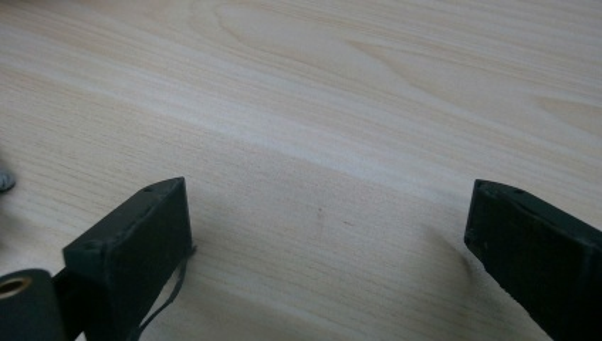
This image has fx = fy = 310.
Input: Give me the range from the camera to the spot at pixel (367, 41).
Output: 149 mm
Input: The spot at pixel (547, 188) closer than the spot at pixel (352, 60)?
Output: yes
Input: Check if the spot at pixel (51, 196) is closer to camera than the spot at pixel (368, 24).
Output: yes
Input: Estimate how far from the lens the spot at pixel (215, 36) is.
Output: 146 mm
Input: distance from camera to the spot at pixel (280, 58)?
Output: 141 mm
